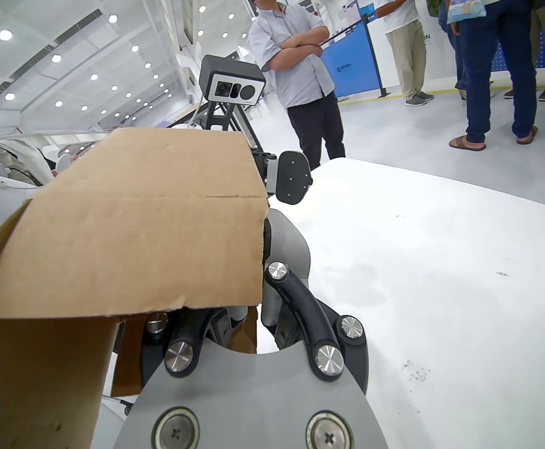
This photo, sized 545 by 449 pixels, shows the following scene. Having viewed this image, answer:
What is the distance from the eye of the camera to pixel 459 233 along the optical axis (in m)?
0.300

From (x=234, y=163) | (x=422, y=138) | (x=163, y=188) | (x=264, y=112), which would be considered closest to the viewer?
(x=163, y=188)

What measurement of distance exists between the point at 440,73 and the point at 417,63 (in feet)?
2.005

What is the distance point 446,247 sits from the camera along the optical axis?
296 mm

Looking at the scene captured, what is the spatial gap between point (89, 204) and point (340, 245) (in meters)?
0.401

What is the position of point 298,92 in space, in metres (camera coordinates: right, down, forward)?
(0.205, -0.756, 1.195)

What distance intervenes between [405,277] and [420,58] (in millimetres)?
3115

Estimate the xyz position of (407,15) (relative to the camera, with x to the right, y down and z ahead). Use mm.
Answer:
(1483, -2104, 1871)

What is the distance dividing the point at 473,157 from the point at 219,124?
6.001 feet

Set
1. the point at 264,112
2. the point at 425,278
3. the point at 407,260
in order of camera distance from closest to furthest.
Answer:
1. the point at 425,278
2. the point at 407,260
3. the point at 264,112

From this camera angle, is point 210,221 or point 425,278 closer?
point 210,221

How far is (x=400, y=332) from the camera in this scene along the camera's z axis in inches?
9.67

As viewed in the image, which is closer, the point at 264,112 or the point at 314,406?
the point at 314,406

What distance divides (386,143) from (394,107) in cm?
111.1

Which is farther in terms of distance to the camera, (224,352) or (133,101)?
(133,101)

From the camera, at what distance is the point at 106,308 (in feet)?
0.174

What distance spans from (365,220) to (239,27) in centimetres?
645.3

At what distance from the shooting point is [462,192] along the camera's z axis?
351 mm

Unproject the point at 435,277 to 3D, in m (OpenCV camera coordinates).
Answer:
(0.238, 0.080, 0.272)

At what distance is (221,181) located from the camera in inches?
3.22

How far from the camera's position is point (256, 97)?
23.5 cm

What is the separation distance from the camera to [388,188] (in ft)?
1.511

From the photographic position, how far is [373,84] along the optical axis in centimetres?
313.8
